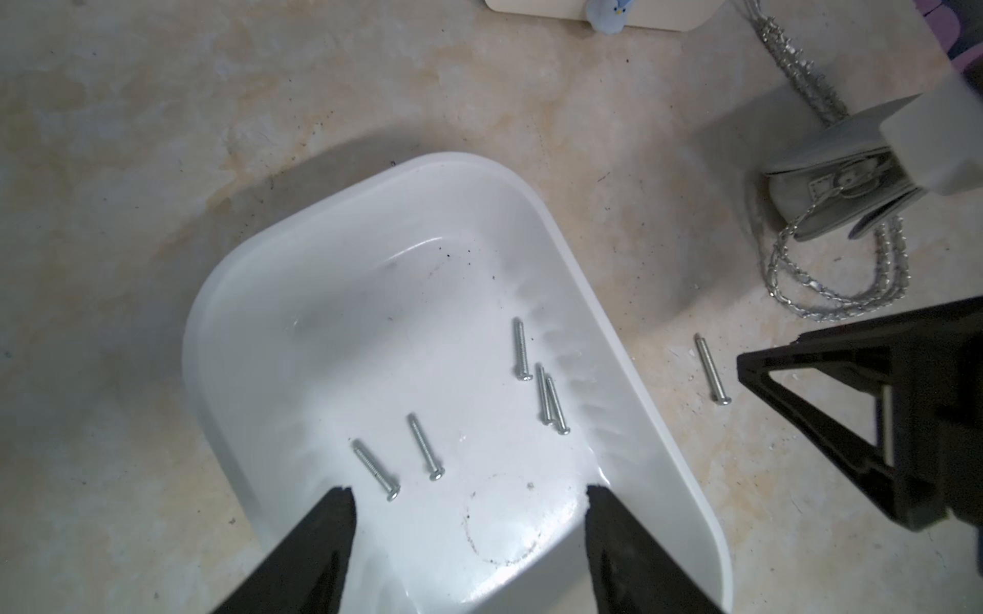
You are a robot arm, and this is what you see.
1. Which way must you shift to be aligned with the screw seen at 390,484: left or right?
My answer: left.
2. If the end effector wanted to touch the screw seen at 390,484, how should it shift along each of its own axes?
Move 49 millimetres left, 81 millimetres down and 66 millimetres forward.
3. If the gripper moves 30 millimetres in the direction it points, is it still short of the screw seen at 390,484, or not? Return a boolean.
true
